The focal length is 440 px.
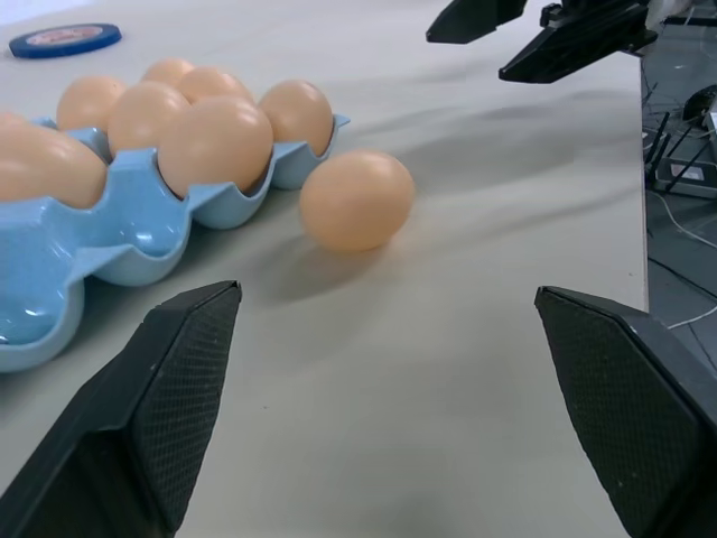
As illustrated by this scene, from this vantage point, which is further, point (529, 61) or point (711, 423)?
point (529, 61)

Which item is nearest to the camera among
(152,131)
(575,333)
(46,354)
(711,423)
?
(711,423)

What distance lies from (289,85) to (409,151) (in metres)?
0.084

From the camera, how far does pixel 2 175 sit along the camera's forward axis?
17.5 centimetres

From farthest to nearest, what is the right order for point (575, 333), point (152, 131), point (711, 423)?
1. point (152, 131)
2. point (575, 333)
3. point (711, 423)

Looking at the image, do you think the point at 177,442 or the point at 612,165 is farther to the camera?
the point at 612,165

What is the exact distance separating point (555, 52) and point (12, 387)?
12.08 inches

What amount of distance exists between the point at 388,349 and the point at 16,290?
135 mm

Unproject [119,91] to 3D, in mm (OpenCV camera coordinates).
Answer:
(-130, -98, 238)

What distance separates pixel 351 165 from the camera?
0.181 metres

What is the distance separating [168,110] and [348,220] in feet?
0.379

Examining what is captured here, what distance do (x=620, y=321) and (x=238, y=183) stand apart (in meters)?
0.166

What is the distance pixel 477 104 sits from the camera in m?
0.328

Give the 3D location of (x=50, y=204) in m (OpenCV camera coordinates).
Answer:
(-0.119, -0.026, 0.170)

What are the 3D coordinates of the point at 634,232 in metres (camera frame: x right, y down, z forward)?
(0.128, -0.018, 0.203)

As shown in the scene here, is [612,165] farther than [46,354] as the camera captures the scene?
Yes

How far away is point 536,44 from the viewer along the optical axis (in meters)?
0.253

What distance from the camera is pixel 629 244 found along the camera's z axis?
0.196 meters

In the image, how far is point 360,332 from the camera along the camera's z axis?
6.55 inches

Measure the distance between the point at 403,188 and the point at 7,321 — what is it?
0.504 ft

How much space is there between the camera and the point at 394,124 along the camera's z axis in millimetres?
310

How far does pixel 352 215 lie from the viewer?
0.180 meters

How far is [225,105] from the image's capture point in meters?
0.201
